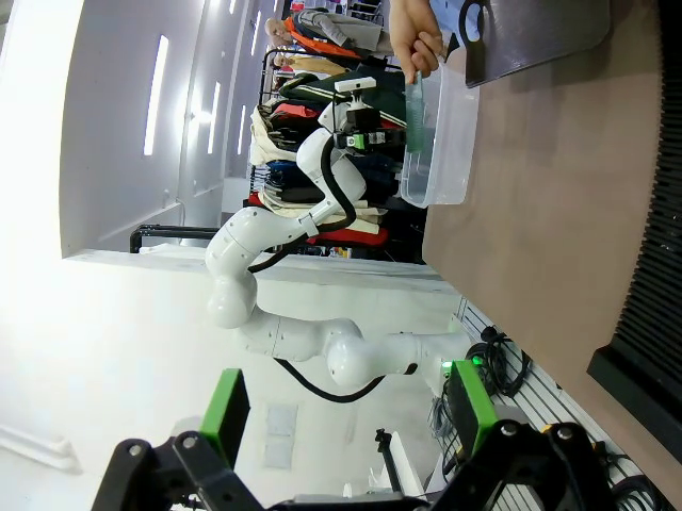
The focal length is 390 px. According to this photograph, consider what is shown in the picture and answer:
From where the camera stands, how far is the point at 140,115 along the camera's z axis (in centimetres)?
272.6

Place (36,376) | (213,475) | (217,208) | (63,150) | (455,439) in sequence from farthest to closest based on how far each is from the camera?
1. (217,208)
2. (36,376)
3. (63,150)
4. (455,439)
5. (213,475)

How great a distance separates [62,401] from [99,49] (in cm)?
241.7

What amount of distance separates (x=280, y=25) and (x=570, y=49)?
134.75 inches

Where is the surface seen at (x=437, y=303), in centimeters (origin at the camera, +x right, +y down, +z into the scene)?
(55.0, 22.9, 216.1)

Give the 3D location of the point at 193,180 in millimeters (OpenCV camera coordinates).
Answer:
(-1918, -1083, 4642)

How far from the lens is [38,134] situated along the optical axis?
1626 millimetres

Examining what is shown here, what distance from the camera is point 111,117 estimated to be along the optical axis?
2231 millimetres

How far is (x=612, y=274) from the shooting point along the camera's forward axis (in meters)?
0.388

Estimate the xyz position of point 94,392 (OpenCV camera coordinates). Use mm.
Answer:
(-1674, 867, 2123)

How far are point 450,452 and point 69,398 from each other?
254.4cm

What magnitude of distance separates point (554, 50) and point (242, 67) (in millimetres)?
7134

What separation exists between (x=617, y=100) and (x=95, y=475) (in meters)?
3.629

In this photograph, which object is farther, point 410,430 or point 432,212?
point 410,430

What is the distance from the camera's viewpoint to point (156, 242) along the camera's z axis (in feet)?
7.743

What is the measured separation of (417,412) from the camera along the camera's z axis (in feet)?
7.684

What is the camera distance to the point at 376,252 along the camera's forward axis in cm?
266.0

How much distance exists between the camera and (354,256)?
2.744 meters

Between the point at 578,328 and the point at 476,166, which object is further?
the point at 476,166

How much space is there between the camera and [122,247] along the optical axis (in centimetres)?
272.2

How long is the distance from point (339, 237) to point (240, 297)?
1365 millimetres

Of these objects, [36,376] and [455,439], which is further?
[36,376]

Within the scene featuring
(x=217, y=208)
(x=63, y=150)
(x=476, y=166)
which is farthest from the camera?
(x=217, y=208)
